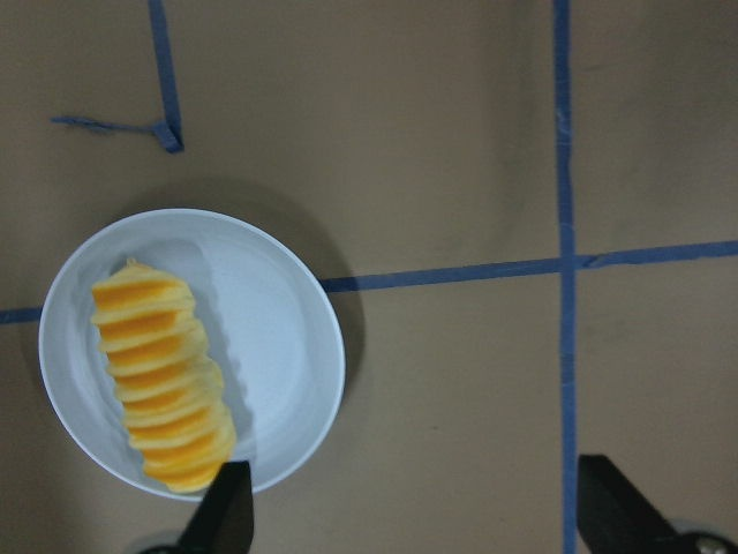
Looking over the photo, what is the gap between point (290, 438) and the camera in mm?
370

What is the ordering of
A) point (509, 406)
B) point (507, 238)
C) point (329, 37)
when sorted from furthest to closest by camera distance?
point (509, 406) → point (507, 238) → point (329, 37)

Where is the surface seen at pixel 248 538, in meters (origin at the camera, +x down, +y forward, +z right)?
(0.071, 0.142, -0.034)

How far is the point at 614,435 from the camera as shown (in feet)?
1.24

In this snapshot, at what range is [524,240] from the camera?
35.0 centimetres

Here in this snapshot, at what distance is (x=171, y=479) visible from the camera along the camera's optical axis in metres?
0.35

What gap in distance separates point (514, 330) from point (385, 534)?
0.601 feet

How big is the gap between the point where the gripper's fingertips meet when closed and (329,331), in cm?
19.5

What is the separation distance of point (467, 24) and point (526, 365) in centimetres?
22.4

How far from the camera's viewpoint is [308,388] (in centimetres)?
36.9

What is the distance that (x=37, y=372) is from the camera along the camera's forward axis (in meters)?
0.39

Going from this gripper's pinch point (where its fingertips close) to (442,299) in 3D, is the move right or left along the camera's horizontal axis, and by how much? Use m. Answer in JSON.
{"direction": "right", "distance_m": 0.034}

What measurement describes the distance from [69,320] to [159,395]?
0.09m

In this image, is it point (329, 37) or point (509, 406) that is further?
point (509, 406)

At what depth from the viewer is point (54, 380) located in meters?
0.36

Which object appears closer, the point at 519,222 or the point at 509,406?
the point at 519,222

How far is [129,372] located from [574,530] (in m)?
0.33

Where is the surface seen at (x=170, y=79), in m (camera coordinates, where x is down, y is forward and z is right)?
(-0.122, 0.335, -0.130)

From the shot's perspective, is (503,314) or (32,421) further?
(32,421)

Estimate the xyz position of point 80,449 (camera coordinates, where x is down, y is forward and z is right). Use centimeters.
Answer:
(13.1, 39.5, -22.0)

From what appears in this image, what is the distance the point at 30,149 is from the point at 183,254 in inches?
4.71

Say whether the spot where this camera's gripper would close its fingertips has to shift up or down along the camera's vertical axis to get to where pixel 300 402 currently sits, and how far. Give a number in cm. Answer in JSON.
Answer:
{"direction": "down", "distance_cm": 3.0}

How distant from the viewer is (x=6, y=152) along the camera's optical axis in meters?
0.35

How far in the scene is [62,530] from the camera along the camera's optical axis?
40.8 cm

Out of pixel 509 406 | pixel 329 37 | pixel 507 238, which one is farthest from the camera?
pixel 509 406

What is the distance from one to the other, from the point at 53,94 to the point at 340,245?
8.15 inches

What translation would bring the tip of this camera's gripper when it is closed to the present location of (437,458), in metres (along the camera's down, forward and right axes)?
(0.074, 0.225, 0.034)
